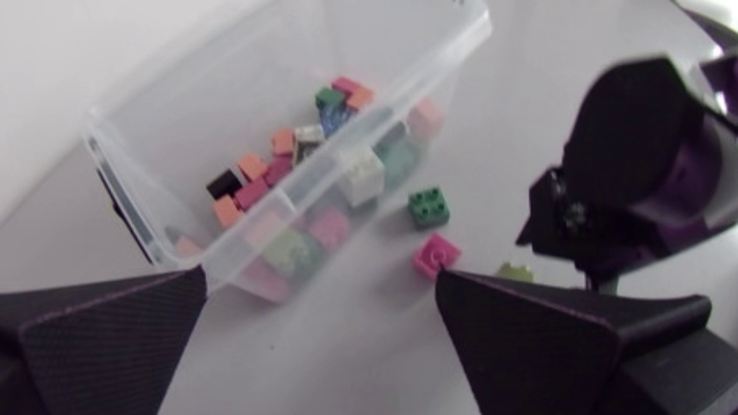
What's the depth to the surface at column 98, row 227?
369 mm.

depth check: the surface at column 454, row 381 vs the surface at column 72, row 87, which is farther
The surface at column 72, row 87 is farther.

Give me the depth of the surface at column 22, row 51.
That's 288 mm.

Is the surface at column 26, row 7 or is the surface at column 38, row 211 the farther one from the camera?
The surface at column 38, row 211 is further.

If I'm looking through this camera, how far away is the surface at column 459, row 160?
It's about 386 mm away.

